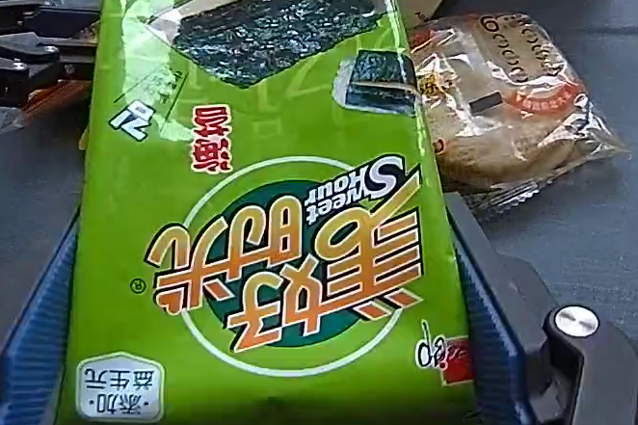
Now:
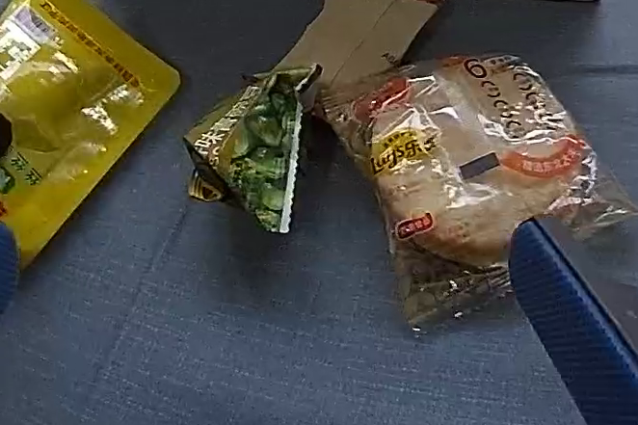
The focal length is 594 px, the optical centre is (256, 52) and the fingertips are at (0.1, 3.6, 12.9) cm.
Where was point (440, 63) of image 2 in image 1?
[460, 18]
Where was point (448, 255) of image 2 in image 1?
[455, 176]
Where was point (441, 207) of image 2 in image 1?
[452, 135]
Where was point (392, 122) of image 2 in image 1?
[417, 66]
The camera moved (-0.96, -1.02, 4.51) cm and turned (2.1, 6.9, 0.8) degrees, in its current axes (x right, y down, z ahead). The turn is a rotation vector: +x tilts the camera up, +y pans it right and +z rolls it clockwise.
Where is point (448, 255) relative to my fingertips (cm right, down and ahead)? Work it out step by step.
Match in image 1: (455, 176)
Lens distortion: large, but it mostly cancels out here
Without the rotation = (455, 176) rotated by (-2.1, -6.9, -0.8) degrees = (381, 192)
Disparity in x = 381 - 448 = -67 px
Pixels from centre = 381 - 256 = 125 px
Depth = (focal length × move right - pixels from centre × move ahead) / disparity = (594 × (-0.96) - 125 × 4.51) / (-67) = (-570.24 - 563.75) / (-67) = -1133.99 / (-67) = 16.9 cm
Right of the camera ≈ 5.9 cm
Down from the camera ≈ 6.3 cm
From the fingertips = (right, down, depth) - fingertips = (5.9, 6.3, 16.9) - (0.1, 3.6, 12.9) = (5.8, 2.7, 4.0) cm
Between the fingers? no
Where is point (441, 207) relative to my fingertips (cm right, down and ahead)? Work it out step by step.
Match in image 1: (452, 135)
Lens distortion: large, but it mostly cancels out here
Without the rotation = (452, 135) rotated by (-2.1, -6.9, -0.8) degrees = (377, 152)
Disparity in x = 377 - 441 = -64 px
Pixels from centre = 377 - 256 = 121 px
Depth = (focal length × move right - pixels from centre × move ahead) / disparity = (594 × (-0.96) - 121 × 4.51) / (-64) = (-570.24 - 545.71) / (-64) = -1115.95 / (-64) = 17.4 cm
Right of the camera ≈ 5.8 cm
Down from the camera ≈ 4.8 cm
From the fingertips = (right, down, depth) - fingertips = (5.8, 4.8, 17.4) - (0.1, 3.6, 12.9) = (5.7, 1.2, 4.5) cm
Between the fingers? no
